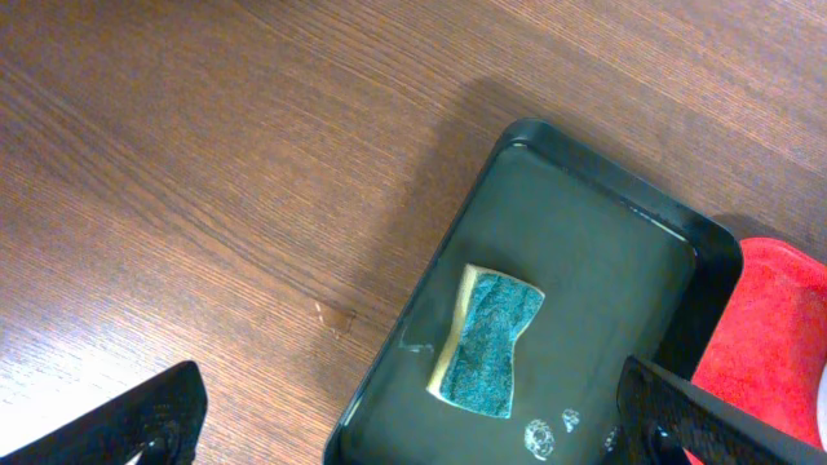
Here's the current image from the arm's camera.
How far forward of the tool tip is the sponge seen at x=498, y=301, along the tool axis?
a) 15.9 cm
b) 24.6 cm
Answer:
a) 15.9 cm
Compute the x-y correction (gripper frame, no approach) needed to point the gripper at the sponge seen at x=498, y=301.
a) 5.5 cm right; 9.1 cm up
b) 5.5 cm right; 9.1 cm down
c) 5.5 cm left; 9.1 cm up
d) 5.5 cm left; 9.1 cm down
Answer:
b) 5.5 cm right; 9.1 cm down
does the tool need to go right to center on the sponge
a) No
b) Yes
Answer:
b) Yes
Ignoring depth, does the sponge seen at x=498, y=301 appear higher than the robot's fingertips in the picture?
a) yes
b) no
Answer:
a) yes
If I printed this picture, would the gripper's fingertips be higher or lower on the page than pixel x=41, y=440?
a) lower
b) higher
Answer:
b) higher
